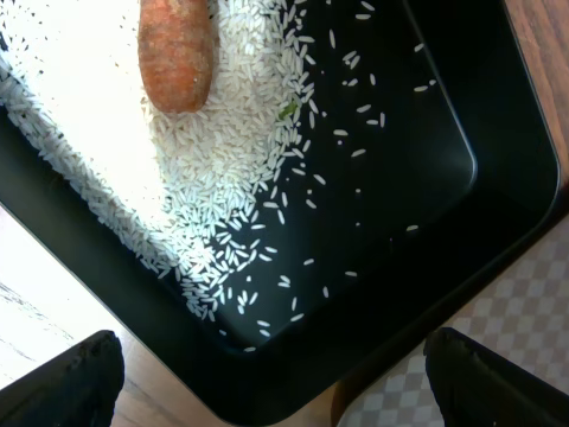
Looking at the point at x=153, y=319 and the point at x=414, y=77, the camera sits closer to the point at x=153, y=319.
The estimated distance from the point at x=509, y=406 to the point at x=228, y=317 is 5.8 inches.
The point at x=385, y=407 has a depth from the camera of 9.5 inches.
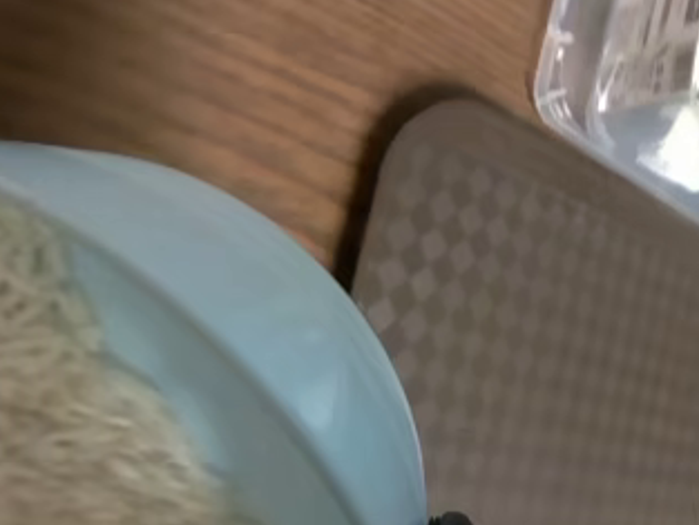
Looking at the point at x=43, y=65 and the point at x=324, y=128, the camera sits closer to the point at x=43, y=65.
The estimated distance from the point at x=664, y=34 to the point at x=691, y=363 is 8.2 inches.
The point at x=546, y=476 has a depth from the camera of 14.2 inches.
